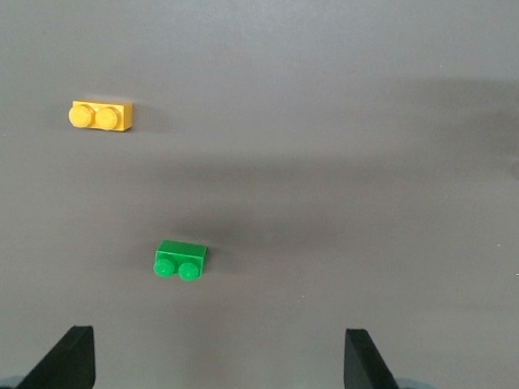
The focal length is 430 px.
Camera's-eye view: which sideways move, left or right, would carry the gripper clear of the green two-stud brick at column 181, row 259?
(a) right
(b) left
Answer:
(a) right
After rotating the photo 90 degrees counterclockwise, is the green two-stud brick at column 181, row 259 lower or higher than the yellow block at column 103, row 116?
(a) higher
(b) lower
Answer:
(a) higher
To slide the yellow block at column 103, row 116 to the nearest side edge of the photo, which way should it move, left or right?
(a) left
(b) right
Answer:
(a) left
